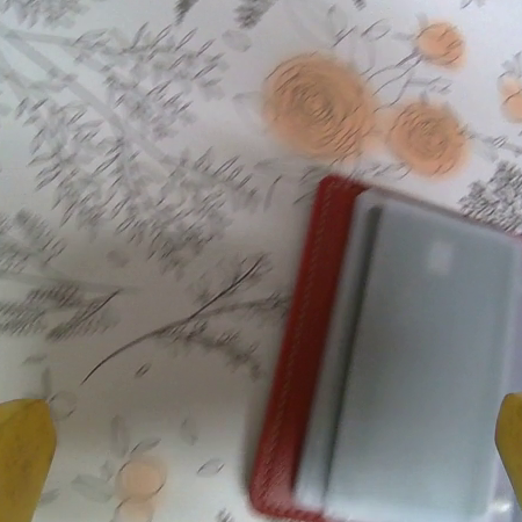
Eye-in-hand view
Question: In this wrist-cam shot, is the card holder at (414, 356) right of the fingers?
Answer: Yes.

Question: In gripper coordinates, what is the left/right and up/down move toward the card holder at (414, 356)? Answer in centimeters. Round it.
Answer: right: 5, down: 2

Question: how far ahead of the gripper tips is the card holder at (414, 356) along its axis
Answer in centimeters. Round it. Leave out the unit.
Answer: 5

